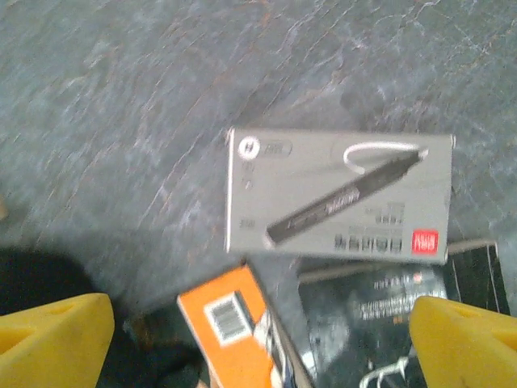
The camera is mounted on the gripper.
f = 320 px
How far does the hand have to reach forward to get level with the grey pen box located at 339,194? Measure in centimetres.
12.0
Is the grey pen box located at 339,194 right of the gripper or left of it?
right
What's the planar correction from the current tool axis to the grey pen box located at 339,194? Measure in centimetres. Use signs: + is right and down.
5.1, 2.1
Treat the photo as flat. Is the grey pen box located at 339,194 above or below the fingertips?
above
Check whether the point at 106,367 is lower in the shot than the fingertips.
yes
